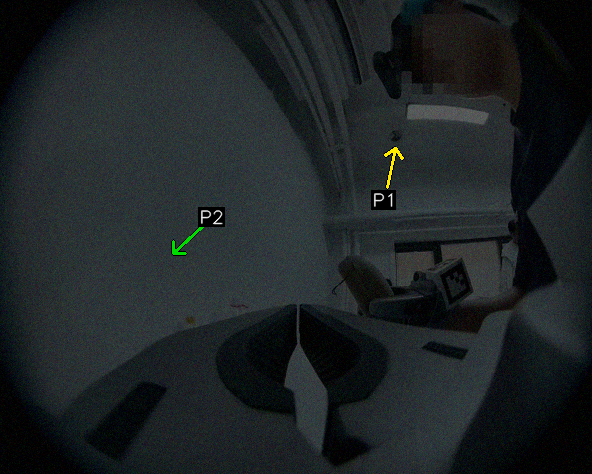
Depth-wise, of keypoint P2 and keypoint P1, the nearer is keypoint P2.
